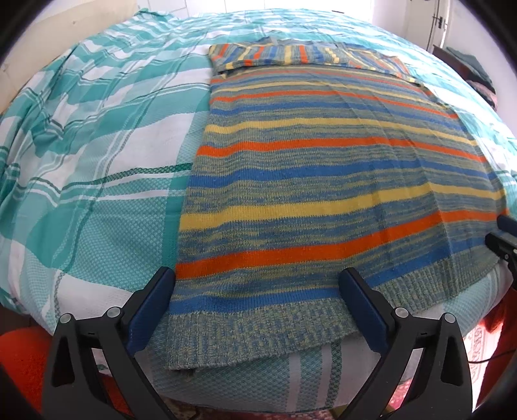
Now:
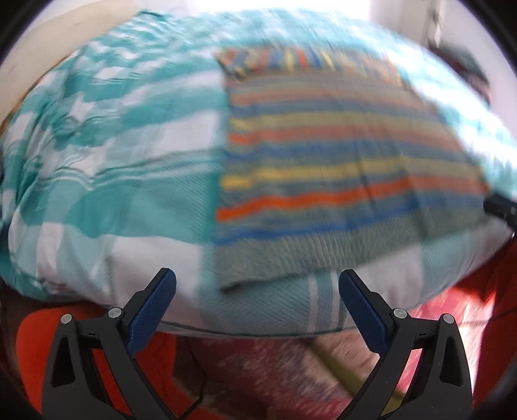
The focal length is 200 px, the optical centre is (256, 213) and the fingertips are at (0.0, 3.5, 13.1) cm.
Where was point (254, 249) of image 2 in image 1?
[214, 321]
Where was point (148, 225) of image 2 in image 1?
[96, 265]
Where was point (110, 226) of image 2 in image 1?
[61, 259]
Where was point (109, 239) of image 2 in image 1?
[58, 276]
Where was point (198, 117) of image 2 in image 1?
[171, 122]
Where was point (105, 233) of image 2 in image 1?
[55, 267]
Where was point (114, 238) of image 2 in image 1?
[62, 276]
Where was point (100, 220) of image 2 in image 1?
[54, 248]
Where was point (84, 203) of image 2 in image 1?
[46, 222]
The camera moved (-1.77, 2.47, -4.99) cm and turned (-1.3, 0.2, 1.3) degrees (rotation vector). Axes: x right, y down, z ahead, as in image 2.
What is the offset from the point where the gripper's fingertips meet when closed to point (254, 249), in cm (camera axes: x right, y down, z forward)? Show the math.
In image 1: (214, 321)
Lens distortion: too large to triangulate
Depth by eye ≈ 13.2 cm
Right of the camera = (x - centre x) · depth / focal length = (254 - 256) · 13.2 / 200 = -0.1 cm
Down from the camera = (y - centre y) · depth / focal length = (249 - 213) · 13.2 / 200 = 2.4 cm
From the fingertips = (right, down, depth) - fingertips = (-0.1, 2.4, 13.2) - (0.0, 3.5, 13.1) = (-0.1, -1.1, 0.1) cm
Between the fingers? yes
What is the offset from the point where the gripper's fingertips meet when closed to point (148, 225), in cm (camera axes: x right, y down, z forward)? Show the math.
In image 1: (96, 265)
Lens distortion: too large to triangulate
Depth by eye ≈ 14.7 cm
Right of the camera ≈ -8.8 cm
Down from the camera ≈ 1.0 cm
From the fingertips = (right, down, depth) - fingertips = (-8.8, 1.0, 14.7) - (0.0, 3.5, 13.1) = (-8.8, -2.5, 1.6) cm
Between the fingers? no
